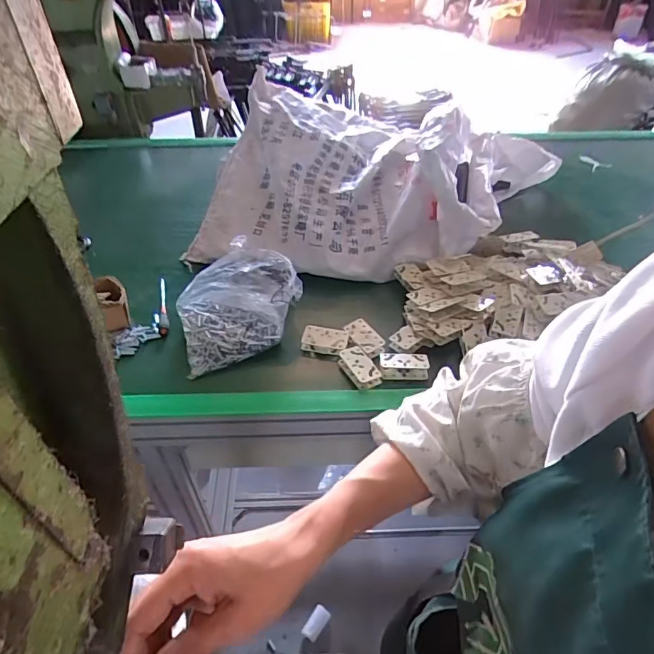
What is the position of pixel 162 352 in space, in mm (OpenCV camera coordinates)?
(-289, 46, 816)

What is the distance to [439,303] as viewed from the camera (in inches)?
32.97

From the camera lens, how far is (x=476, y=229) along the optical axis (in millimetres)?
944

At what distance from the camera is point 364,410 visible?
0.720 m

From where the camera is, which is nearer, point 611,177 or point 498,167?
point 498,167

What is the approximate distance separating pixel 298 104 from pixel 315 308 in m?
0.520

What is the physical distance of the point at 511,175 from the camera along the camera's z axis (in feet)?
3.989

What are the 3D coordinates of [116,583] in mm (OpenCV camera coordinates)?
(-96, 117, 210)

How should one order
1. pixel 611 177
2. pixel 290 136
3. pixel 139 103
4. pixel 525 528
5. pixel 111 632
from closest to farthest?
pixel 111 632 < pixel 525 528 < pixel 290 136 < pixel 611 177 < pixel 139 103

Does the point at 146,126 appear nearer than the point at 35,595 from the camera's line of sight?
No

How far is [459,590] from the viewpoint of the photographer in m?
0.340

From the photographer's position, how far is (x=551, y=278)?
87.7 centimetres

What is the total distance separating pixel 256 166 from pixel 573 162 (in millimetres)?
960

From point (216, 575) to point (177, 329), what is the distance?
24.52 inches

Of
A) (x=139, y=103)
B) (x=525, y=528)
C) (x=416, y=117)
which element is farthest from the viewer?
(x=416, y=117)

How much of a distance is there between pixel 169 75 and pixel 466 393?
1.877m

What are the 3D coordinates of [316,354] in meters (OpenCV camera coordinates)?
(-0.018, 0.048, 0.817)

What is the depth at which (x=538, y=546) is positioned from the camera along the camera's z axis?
9.71 inches

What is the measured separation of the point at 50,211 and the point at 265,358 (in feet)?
2.180

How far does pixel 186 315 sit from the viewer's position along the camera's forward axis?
841 mm

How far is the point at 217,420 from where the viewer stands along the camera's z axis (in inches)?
28.40

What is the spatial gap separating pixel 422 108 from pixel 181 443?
2148 mm

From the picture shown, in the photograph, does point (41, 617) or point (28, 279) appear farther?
point (28, 279)
